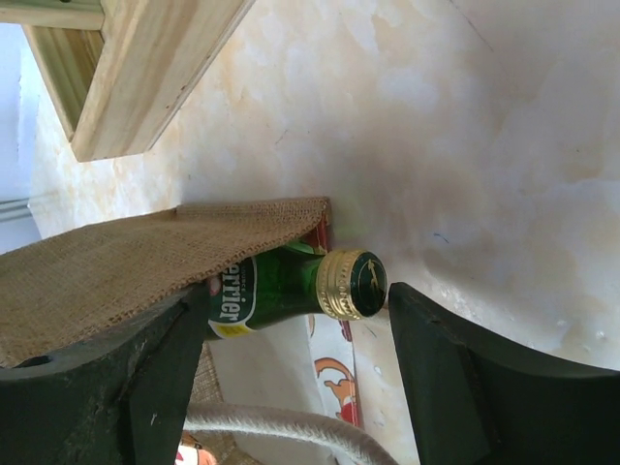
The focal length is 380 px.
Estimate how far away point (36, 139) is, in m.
0.553
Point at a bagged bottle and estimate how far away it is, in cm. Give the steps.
Position in the image: (281, 291)
Opposite edges: (288, 243), (298, 315)
Size in pixels = sqrt((298 - 288)**2 + (315 - 243)**2) = 73 px
Physical size ~ 3.2 cm
Depth = focal length * physical size / size in pixels = 380 * 3.2 / 73 = 16.7 cm
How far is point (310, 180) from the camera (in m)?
0.187
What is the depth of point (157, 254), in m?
0.175
